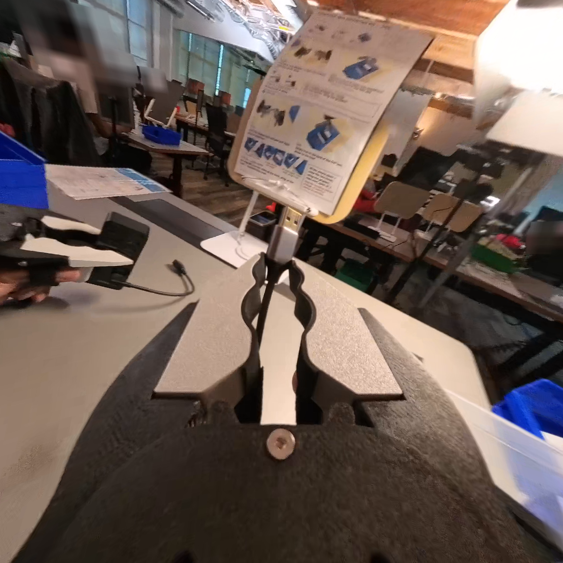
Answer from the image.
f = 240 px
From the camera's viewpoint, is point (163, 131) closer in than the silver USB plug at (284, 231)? no
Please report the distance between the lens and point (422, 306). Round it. The depth of point (422, 306) is 0.61 m.
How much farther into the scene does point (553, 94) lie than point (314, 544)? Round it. Behind point (314, 544), at a greater camera distance, sits point (553, 94), by 0.34 m.
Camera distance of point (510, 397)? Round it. From the viewpoint of this photo, point (510, 397) is 0.46 m away.
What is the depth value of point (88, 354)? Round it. Point (88, 354) has a depth from the camera of 0.30 m.
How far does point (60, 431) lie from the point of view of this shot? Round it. Relative to the camera, point (60, 431) sits at a depth of 0.23 m.
